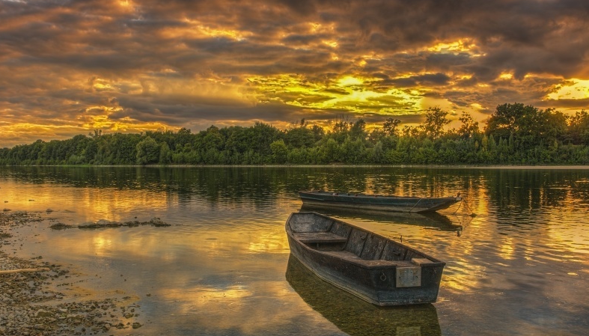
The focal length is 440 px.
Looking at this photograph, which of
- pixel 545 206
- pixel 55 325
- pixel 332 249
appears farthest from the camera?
pixel 545 206

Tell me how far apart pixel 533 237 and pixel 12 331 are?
2627 cm

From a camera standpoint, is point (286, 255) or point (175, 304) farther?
point (286, 255)

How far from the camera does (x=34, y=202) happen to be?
48.1 meters

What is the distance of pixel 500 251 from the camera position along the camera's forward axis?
74.5ft

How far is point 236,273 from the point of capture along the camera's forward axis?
18350mm

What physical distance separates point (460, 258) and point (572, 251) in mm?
6373

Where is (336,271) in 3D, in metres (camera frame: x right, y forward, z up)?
(1.49, 15.85, -3.72)

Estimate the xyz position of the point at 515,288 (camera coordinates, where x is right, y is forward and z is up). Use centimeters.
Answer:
(807, 1639, -442)

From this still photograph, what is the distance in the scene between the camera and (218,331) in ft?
39.7

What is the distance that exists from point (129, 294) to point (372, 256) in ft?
30.1

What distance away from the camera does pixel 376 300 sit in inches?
552

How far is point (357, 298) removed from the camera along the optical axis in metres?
14.9

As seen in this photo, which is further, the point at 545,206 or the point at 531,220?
the point at 545,206

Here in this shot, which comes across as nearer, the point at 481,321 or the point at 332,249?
the point at 481,321

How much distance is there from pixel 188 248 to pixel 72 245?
670 cm

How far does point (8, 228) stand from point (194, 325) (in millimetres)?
23708

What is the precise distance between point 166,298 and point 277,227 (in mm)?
15839

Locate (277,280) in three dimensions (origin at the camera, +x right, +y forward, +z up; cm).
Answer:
(-69, 1743, -449)

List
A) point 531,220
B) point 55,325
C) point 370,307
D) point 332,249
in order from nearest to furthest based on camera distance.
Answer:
point 55,325
point 370,307
point 332,249
point 531,220

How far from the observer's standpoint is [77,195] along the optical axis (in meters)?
56.2

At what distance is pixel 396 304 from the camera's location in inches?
551

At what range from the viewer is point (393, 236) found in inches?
1108
